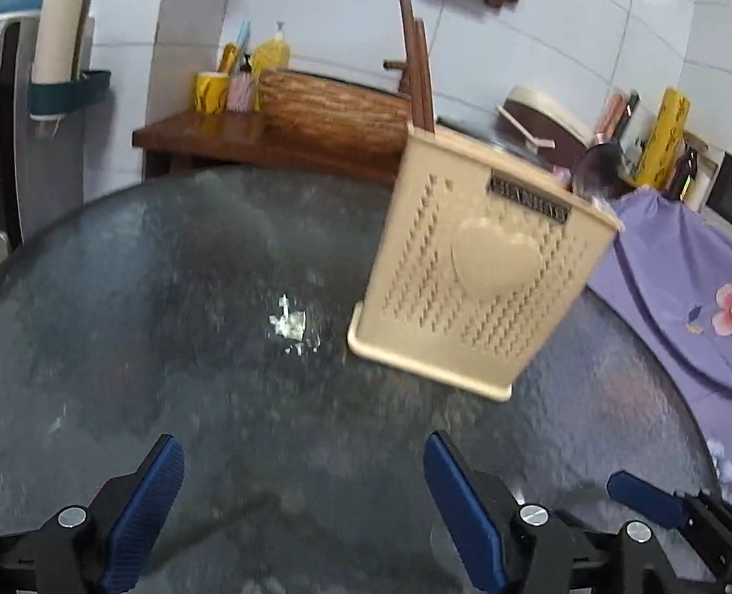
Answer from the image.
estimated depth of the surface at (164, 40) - 63 centimeters
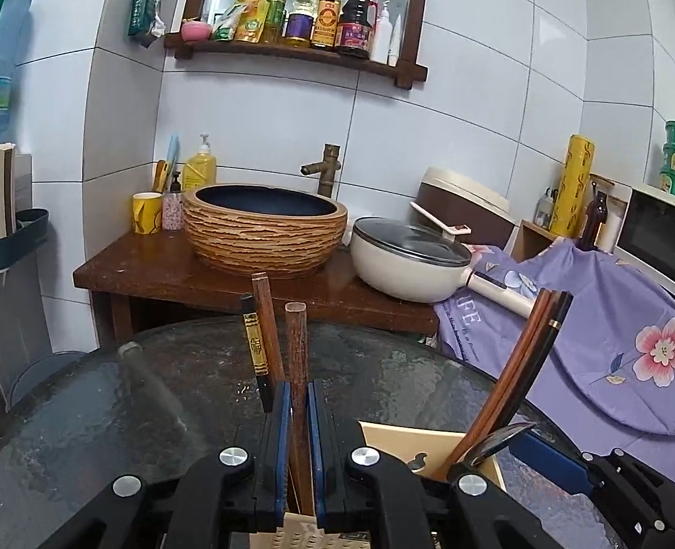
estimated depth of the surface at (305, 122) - 97 centimeters
